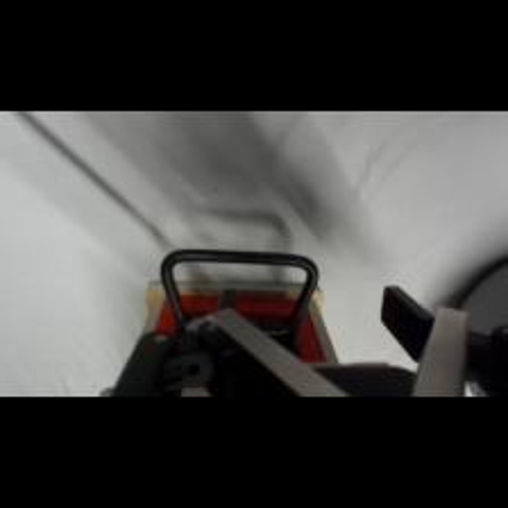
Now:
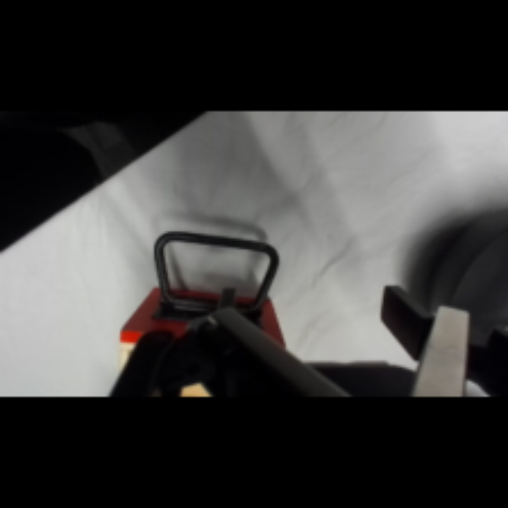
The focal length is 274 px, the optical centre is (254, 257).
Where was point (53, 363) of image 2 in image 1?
[32, 264]
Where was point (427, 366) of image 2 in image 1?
on the gripper
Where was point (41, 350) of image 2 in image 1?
[10, 246]
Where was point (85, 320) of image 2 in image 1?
[50, 194]
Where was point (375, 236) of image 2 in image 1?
out of view
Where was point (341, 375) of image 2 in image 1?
on the gripper
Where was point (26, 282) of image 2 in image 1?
out of view
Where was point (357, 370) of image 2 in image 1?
on the gripper
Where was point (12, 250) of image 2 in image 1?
out of view
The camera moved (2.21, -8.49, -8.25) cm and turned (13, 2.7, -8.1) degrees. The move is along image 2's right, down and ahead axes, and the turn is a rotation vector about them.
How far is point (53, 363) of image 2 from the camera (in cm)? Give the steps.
Same point in image 1: (32, 264)
Lens distortion: small
Without the rotation = (32, 264) rotated by (-13, -2.7, 8.1) degrees = (2, 294)
Disparity in y = 294 − 363 = -69 px
Pixels from centre = 294 − 257 = 37 px
Depth = (focal length × move down − pixels from centre × move ahead) ÷ disparity = (274 × (-8.49) − 37 × (-8.25)) ÷ (-69) = (-2326.26 − (-305.25)) ÷ (-69) = -2021.01 ÷ (-69) = 29.3 cm
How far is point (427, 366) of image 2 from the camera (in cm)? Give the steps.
Same point in image 1: it moves with the camera, so can't triangulate
Depth ≈ 7.9 cm
